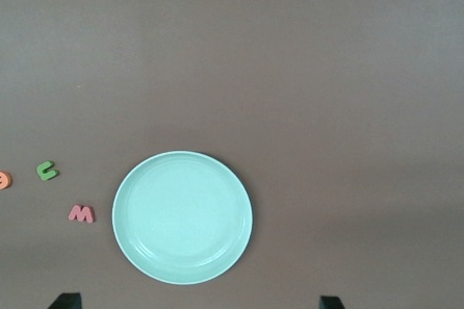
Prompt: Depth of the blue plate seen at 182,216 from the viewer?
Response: 0.590 m

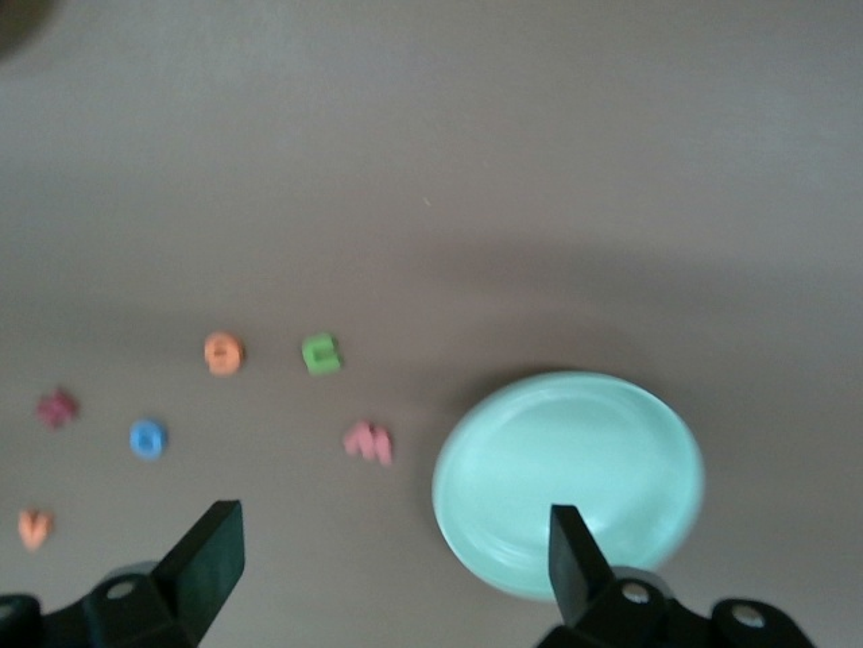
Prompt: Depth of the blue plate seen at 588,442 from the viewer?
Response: 0.394 m

